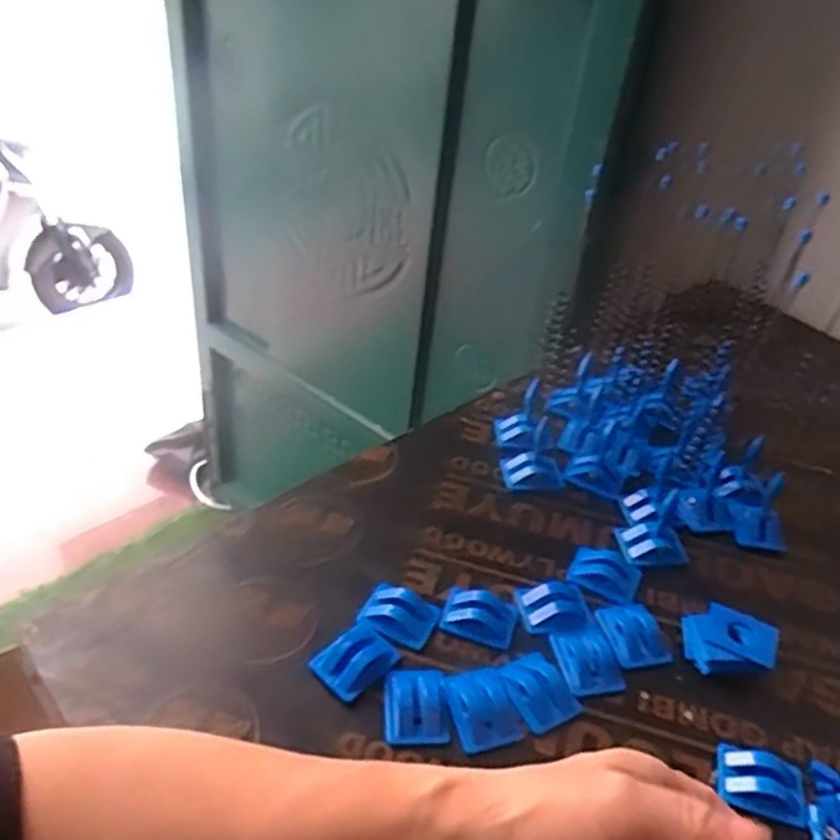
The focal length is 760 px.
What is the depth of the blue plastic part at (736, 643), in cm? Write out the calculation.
Opposite edges: (681, 637), (779, 637)
Physical size ≈ 6.0 cm
Size in the image = 779 - 681 = 98 px
Depth = focal length × physical size / size in the image = 760 × 6.0 / 98 = 46.5 cm
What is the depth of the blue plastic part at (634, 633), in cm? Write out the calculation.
Opposite edges: (617, 605), (650, 667)
Physical size ≈ 4.4 cm
Size in the image = √((650 - 617)² + (667 - 605)²) = 70 px
Depth = focal length × physical size / size in the image = 760 × 4.4 / 70 = 47.8 cm
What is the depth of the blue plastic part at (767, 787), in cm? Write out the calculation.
Opposite edges: (714, 771), (805, 798)
Physical size ≈ 5.1 cm
Size in the image = √((805 - 714)² + (798 - 771)²) = 95 px
Depth = focal length × physical size / size in the image = 760 × 5.1 / 95 = 40.8 cm
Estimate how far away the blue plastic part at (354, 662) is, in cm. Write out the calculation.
Opposite edges: (324, 687), (384, 637)
Physical size ≈ 4.5 cm
Size in the image = √((384 - 324)² + (687 - 637)²) = 78 px
Depth = focal length × physical size / size in the image = 760 × 4.5 / 78 = 43.8 cm
